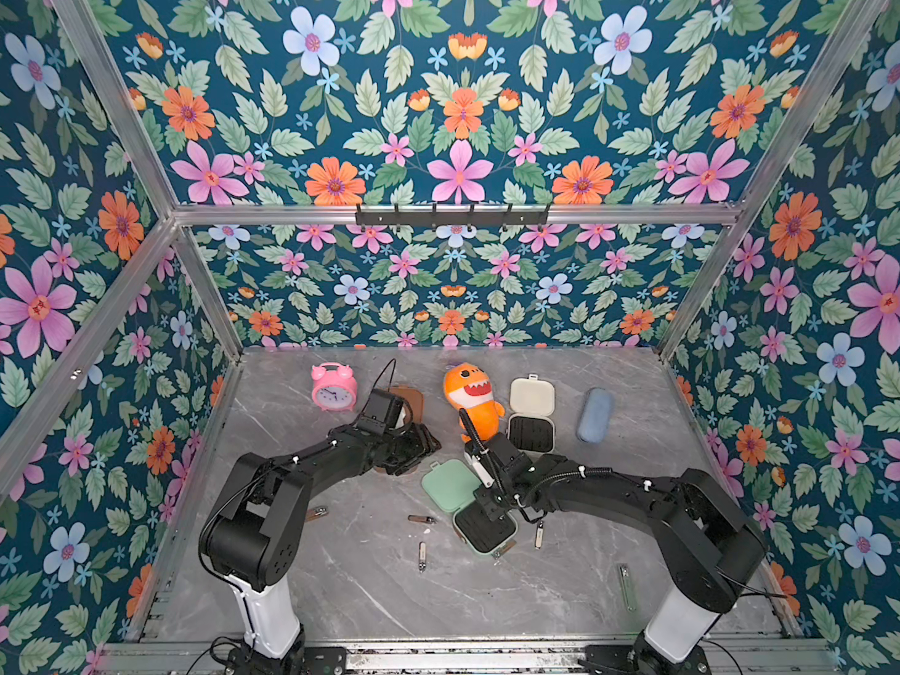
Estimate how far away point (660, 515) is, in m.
0.484
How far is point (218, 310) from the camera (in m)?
1.139
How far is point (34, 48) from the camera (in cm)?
64.7
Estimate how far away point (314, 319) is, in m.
1.190
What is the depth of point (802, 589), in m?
0.831
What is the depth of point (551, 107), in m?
0.801
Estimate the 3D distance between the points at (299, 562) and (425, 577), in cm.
24.6
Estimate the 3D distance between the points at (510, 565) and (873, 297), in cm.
73.1
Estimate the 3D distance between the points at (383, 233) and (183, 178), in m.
0.410
